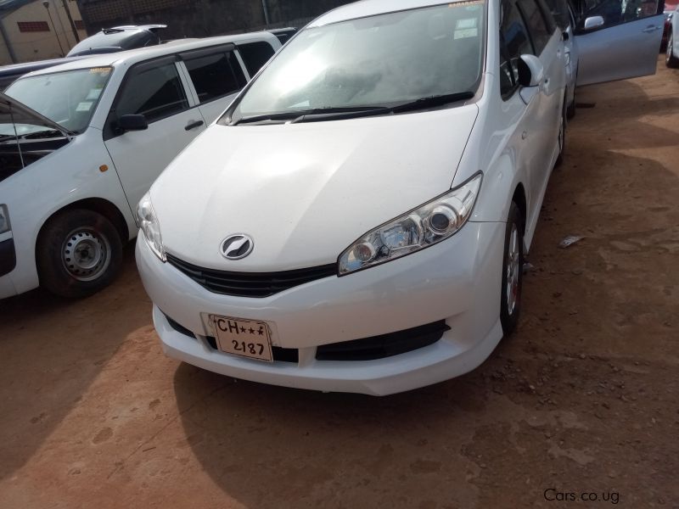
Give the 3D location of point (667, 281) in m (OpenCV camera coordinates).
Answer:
(1.83, 0.15, 2.93)

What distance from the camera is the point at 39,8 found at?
28906mm

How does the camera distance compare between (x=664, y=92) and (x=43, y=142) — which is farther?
(x=664, y=92)

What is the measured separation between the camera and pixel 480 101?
2.42 metres

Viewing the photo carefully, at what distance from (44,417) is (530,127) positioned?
3.03 meters

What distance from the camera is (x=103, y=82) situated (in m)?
4.14

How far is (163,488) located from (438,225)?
152 cm

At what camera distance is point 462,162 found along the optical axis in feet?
6.97

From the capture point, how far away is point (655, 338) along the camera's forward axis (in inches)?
98.6

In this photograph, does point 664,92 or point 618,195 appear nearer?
point 618,195

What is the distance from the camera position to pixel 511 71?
2861 mm

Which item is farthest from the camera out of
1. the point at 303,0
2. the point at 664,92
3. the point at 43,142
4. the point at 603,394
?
the point at 303,0

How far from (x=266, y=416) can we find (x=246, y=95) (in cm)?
200

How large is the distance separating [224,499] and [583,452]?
1.37 m

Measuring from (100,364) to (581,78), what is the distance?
6.42 m

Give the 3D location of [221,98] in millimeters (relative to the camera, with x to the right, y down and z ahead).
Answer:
(-1121, -1485, 4988)

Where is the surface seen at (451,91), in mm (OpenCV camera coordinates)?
(550, -805, 2576)

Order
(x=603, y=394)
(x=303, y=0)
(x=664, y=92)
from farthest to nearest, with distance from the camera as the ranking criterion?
1. (x=303, y=0)
2. (x=664, y=92)
3. (x=603, y=394)

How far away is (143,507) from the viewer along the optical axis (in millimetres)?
2035

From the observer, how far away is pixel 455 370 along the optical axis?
2.08m

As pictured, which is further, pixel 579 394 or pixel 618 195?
pixel 618 195

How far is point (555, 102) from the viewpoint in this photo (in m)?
3.95

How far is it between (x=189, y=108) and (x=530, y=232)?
10.5 feet
